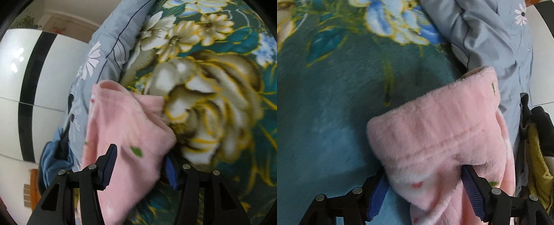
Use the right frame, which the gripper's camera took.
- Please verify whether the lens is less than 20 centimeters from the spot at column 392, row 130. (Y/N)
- Y.
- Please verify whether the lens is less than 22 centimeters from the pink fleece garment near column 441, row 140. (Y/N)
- Y.
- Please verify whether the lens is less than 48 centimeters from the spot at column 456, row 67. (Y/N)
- Y.
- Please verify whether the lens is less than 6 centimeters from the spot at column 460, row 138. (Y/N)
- N.
